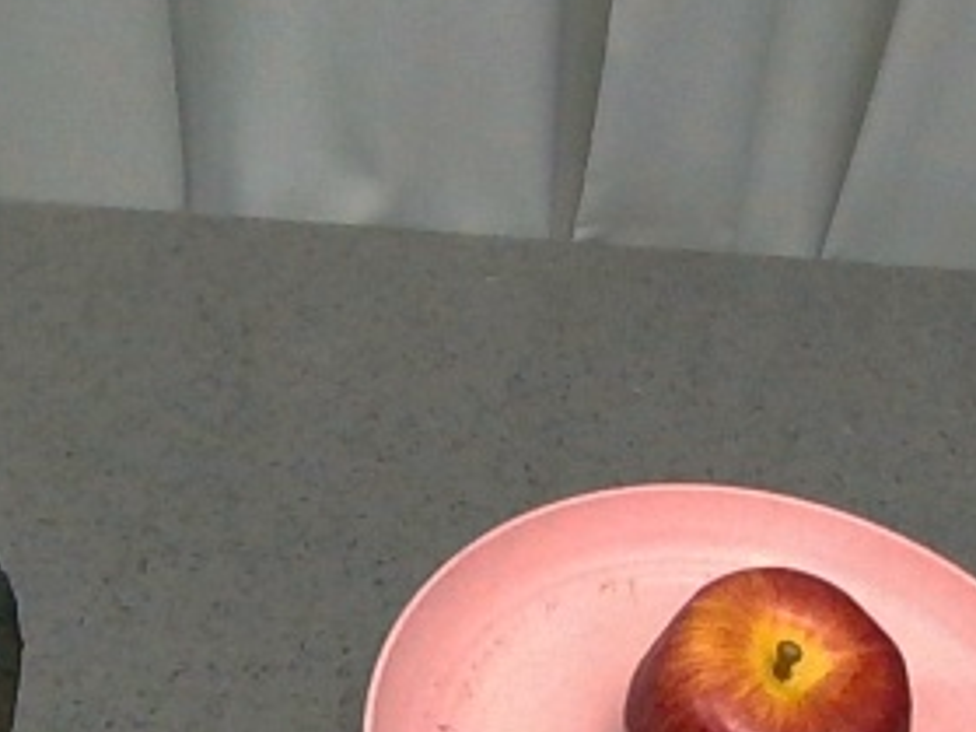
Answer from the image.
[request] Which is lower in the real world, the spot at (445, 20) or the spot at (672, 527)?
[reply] the spot at (672, 527)
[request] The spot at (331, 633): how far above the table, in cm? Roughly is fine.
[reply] 0 cm
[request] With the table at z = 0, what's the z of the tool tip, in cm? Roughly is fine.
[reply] 28 cm
